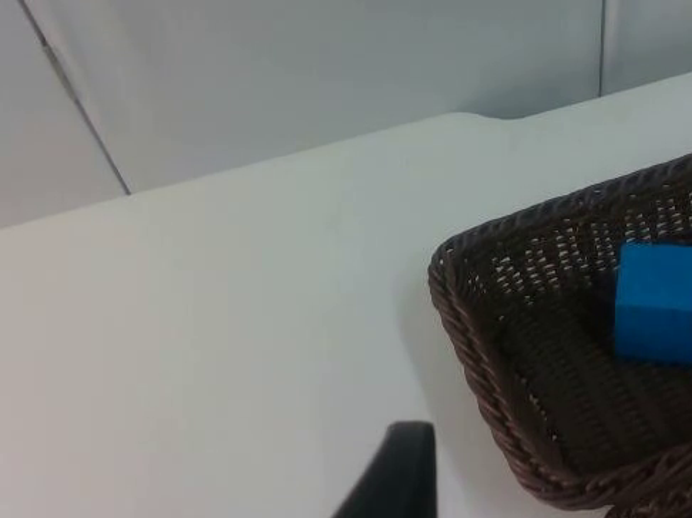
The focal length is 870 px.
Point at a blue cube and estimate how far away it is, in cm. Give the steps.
Position in the image: (659, 309)
Edges: (656, 360), (664, 245)
Apparent size = √((664 - 656)² + (360 - 245)²) = 115 px
Physical size ≈ 6.8 cm
Depth = focal length × physical size / apparent size = 870 × 6.8 / 115 = 51.4 cm
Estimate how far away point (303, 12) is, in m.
0.615
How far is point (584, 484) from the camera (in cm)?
42.3
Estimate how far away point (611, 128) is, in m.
0.690
